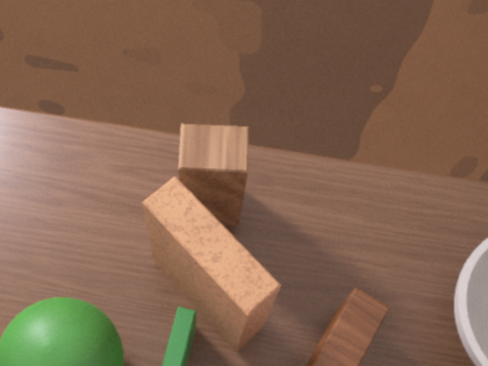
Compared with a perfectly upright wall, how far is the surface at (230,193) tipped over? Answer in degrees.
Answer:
0 degrees.
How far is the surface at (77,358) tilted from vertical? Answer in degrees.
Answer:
65 degrees.
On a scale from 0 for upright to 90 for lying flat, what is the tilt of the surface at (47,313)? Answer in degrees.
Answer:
52 degrees.
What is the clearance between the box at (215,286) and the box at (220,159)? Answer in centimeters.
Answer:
0.9 centimetres.
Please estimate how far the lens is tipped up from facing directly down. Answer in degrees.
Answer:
25 degrees.
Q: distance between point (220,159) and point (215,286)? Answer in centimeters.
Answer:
6.0 centimetres.
